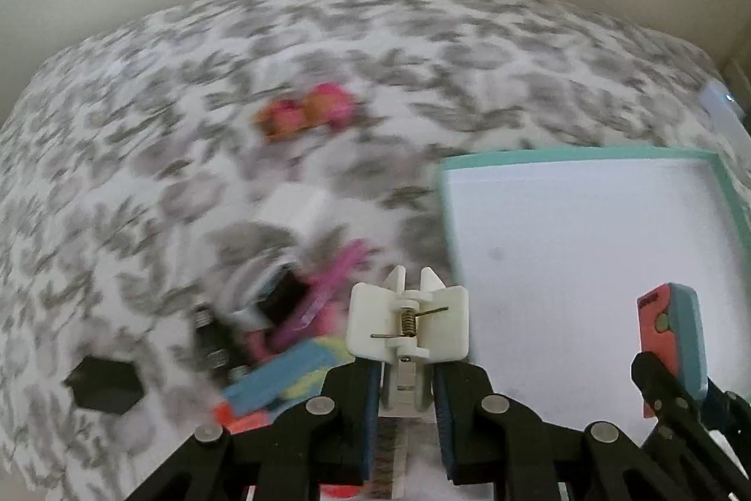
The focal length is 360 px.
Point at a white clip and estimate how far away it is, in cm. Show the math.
Location: (407, 329)
Opposite edges: (346, 340), (468, 340)
Size in pixels = 468 - 346 = 122 px
Actual size: about 3.4 cm
Depth = focal length * actual size / size in pixels = 360 * 3.4 / 122 = 10.0 cm
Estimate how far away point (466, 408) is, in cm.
7.9
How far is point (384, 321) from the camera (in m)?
0.105
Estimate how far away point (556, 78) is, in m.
0.307
